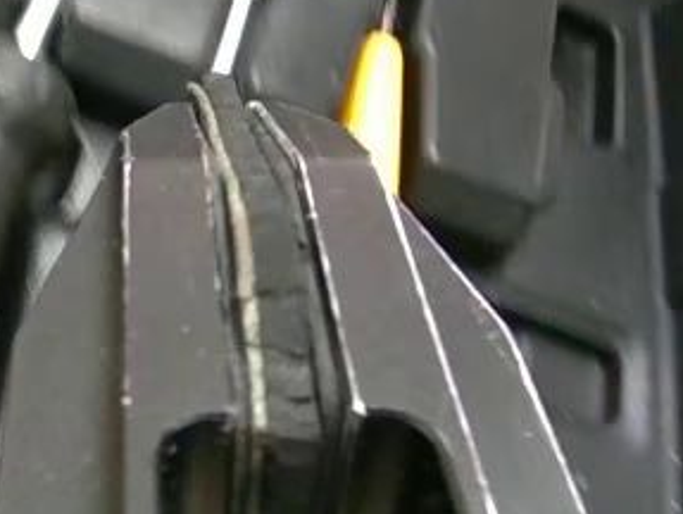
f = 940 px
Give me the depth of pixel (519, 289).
Pixel (519, 289) appears at a camera distance of 0.145 m.
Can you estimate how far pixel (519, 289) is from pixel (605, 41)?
The 3D distance between pixel (605, 41) and pixel (519, 289) comes to 0.063 m.
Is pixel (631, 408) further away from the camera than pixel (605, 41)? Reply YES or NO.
NO
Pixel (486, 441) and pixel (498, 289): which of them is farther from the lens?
Of the pair pixel (486, 441) and pixel (498, 289), the one farther out is pixel (498, 289).
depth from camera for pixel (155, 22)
From where the picture was taken, pixel (155, 22) is about 0.132 m away.
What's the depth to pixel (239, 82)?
The distance between the lens and pixel (239, 82) is 0.135 m.
